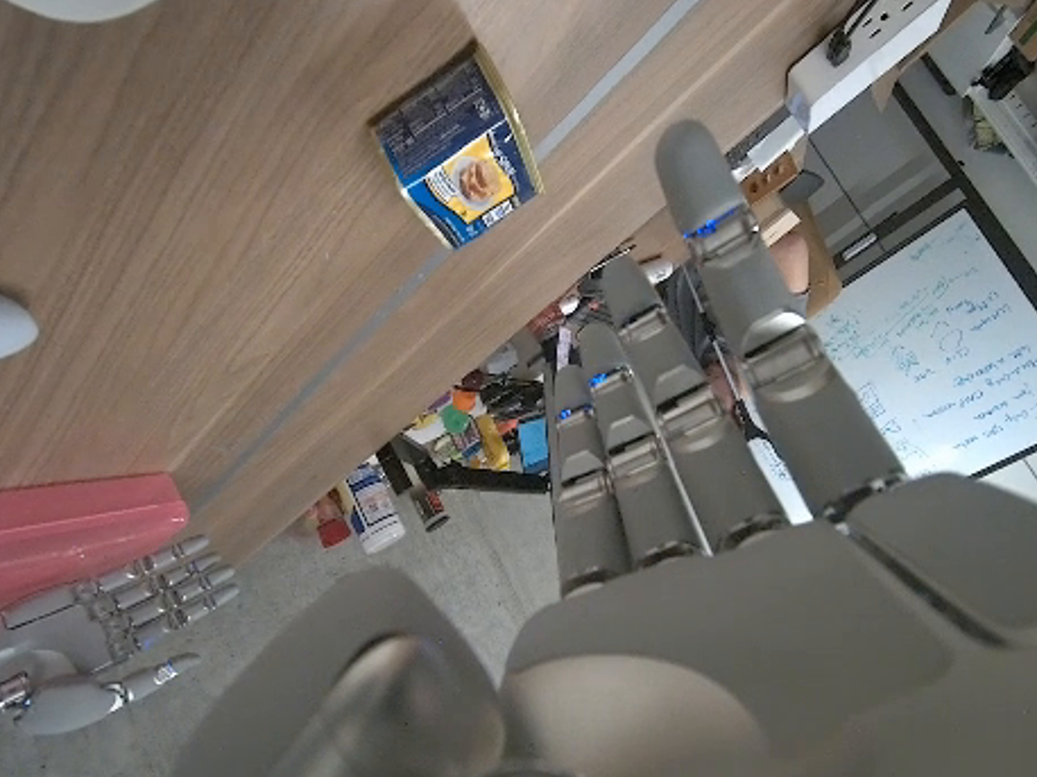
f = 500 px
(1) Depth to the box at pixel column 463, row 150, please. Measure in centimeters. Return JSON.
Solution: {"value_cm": 29.6}
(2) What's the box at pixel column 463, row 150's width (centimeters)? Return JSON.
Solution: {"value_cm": 7.9}
